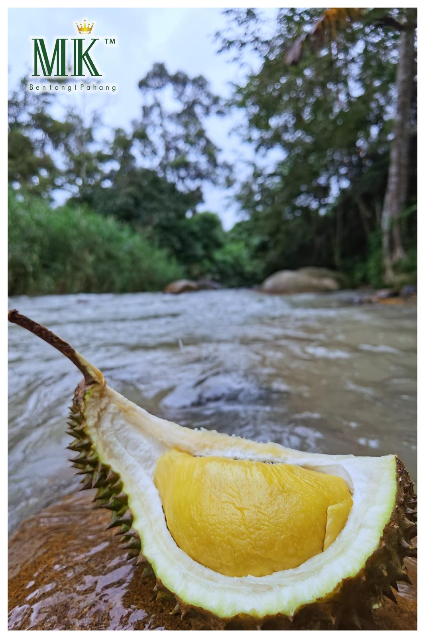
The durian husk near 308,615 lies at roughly 0.234 m from the camera.
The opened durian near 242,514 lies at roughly 0.252 m from the camera.
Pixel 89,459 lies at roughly 0.307 m from the camera.
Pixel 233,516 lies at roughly 0.254 m from the camera.
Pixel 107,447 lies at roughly 0.318 m from the camera.
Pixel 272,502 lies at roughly 0.255 m from the camera.
